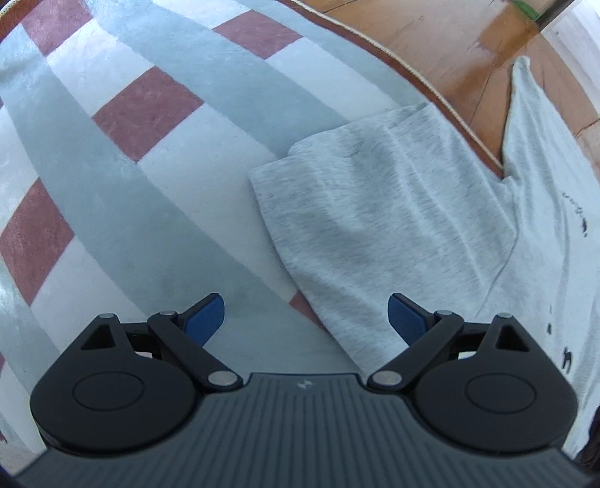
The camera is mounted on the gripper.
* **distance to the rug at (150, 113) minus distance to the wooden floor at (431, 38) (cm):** -6.2
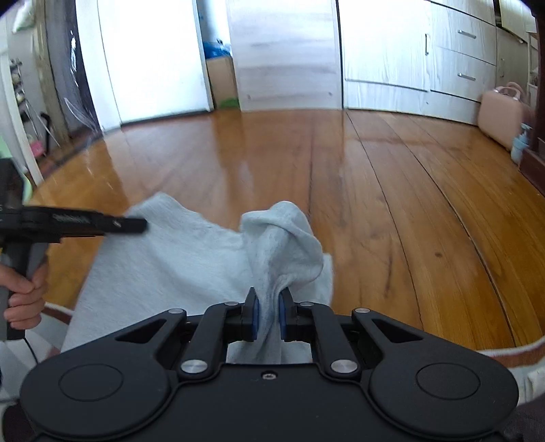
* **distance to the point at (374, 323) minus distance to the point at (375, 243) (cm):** -25.3
